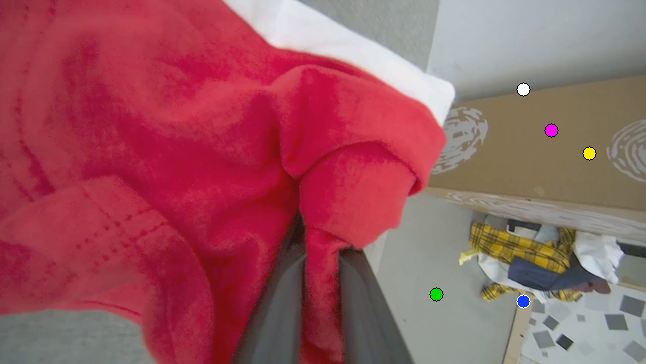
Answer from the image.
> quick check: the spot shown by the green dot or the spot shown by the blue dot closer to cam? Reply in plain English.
Going with the spot shown by the green dot.
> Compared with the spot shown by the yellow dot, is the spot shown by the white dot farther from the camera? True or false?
True
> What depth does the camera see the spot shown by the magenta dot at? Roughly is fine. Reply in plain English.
About 50 centimeters from the camera.
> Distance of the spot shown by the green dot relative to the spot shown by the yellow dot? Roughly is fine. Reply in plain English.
Estimated: 71 centimeters.
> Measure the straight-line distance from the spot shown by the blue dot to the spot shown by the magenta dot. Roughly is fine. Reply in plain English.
Roughly 158 centimeters in a straight line.
